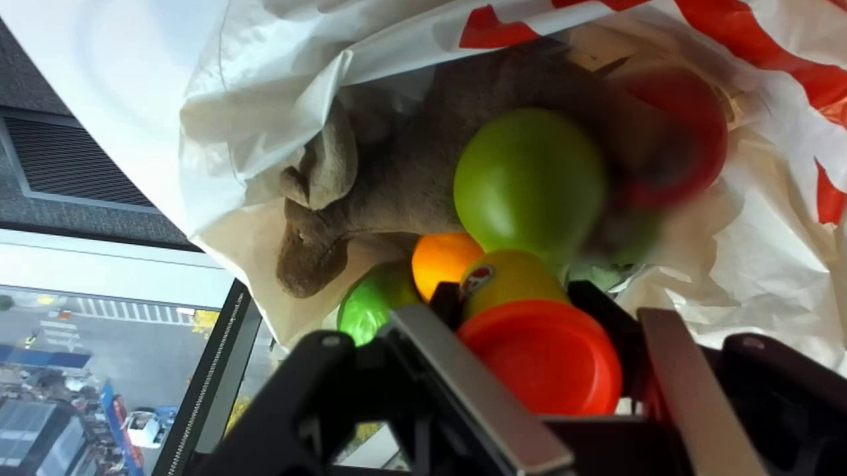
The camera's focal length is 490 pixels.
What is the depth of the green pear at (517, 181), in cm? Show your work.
True span ≈ 6.3 cm
Endpoints: (461, 154), (595, 219)
Span in the image = √((595 - 461)² + (219 - 154)²) = 149 px
Distance = focal length × true span / span in the image = 490 × 6.3 / 149 = 20.7 cm
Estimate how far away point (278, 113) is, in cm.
21.3
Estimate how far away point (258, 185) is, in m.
0.22
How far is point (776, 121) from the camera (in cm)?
23.9
